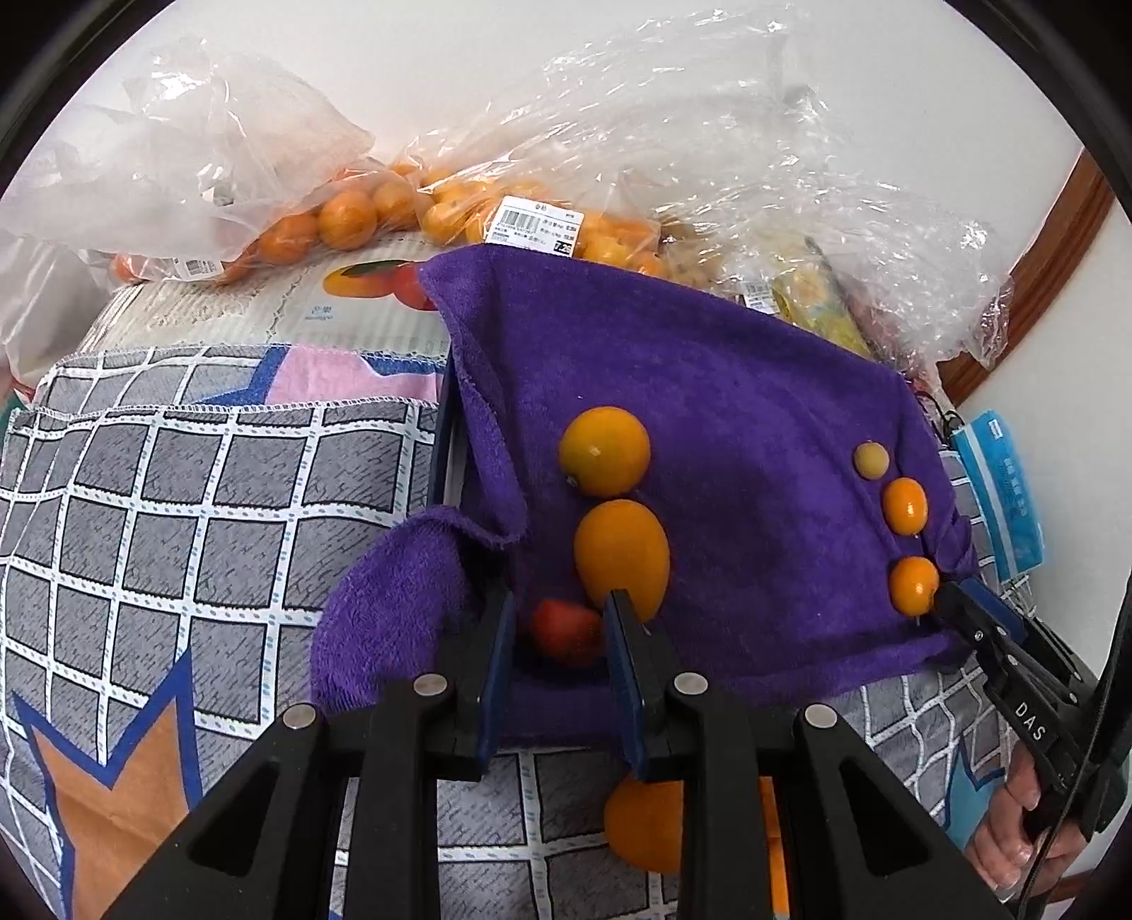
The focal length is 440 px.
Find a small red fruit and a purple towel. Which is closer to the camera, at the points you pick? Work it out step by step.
Small red fruit: at (567, 632), depth ≈ 12.3 cm
Purple towel: at (743, 461), depth ≈ 20.6 cm
Compare the depths: 12.3 < 20.6
Closer to the camera: small red fruit
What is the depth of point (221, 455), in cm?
14.0
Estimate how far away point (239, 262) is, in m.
0.17
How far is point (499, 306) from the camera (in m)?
0.19
